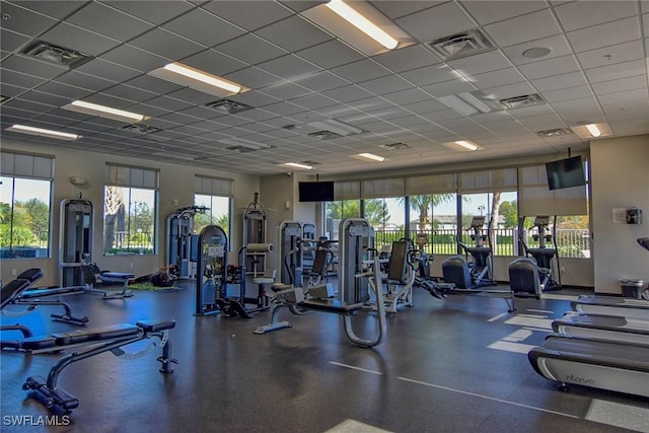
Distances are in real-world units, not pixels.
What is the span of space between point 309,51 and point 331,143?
429 cm

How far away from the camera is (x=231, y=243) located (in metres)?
12.6

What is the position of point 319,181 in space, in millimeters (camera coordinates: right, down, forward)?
(-139, -1084, 13078)

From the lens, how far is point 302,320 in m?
5.78

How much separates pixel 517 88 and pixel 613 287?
190 inches

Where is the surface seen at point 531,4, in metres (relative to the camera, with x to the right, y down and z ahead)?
(1.63, -1.67, 3.37)

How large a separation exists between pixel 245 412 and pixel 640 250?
25.6 ft

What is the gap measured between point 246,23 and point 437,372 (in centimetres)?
341

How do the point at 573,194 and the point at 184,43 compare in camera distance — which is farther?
the point at 573,194

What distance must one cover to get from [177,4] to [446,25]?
7.39ft

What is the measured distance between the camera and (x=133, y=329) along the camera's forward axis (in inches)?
132

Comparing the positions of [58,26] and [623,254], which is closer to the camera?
[58,26]

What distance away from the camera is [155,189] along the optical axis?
35.2 ft

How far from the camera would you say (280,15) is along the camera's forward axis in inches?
140

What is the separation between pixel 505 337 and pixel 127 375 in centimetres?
392

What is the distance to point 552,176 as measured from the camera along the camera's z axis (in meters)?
9.02

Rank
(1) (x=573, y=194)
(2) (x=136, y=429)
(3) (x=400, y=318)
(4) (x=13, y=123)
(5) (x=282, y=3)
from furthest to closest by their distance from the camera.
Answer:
(1) (x=573, y=194)
(4) (x=13, y=123)
(3) (x=400, y=318)
(5) (x=282, y=3)
(2) (x=136, y=429)

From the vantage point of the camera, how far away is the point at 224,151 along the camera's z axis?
9375mm

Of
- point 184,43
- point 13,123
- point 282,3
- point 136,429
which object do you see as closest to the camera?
point 136,429

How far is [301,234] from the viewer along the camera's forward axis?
285 inches

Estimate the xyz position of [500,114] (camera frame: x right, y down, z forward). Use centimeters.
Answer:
(264, -153, 642)

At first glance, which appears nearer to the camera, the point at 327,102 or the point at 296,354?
the point at 296,354

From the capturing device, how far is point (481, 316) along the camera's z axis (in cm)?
602
